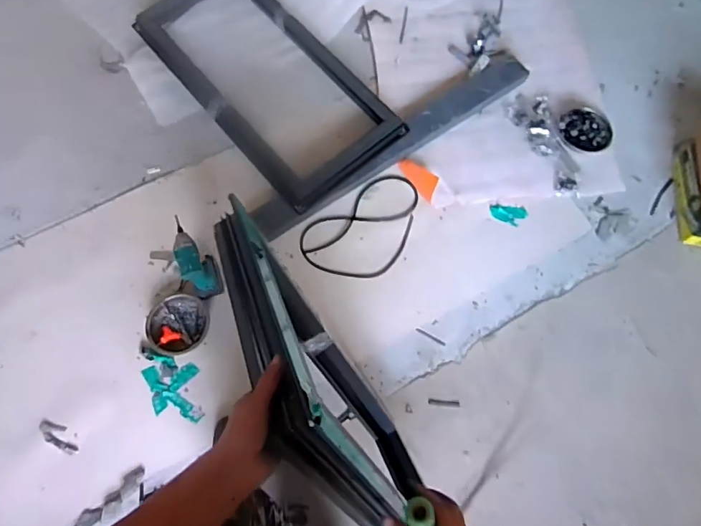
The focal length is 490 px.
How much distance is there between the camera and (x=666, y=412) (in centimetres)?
153.8

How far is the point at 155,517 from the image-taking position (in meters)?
0.450

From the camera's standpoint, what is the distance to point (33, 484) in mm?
1319

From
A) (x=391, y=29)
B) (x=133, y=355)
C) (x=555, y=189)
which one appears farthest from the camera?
(x=391, y=29)

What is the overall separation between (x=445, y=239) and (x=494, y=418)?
55.9 centimetres

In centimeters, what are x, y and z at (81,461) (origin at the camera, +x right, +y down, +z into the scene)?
(-74.2, 53.9, 134.0)

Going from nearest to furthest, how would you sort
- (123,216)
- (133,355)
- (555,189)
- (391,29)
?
(133,355) < (123,216) < (555,189) < (391,29)

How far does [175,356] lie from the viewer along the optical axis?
1.430m

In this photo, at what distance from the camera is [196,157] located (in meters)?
1.684

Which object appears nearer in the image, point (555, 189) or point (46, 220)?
point (46, 220)

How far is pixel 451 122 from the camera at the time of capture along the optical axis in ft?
5.758

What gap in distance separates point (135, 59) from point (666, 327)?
2016 millimetres

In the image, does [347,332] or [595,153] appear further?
[595,153]

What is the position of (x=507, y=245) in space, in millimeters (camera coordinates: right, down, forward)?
(514, -66, 1681)

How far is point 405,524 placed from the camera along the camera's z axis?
0.588 m

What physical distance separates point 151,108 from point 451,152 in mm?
1085

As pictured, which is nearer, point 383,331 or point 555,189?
point 383,331

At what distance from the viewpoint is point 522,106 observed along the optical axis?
1.875m

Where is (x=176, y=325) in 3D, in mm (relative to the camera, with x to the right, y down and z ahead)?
(-517, 181, 1435)

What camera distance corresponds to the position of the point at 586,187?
1.787 m

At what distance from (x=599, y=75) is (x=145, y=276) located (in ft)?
6.286

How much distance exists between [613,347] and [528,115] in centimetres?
85.3

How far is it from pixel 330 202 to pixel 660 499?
1.228m
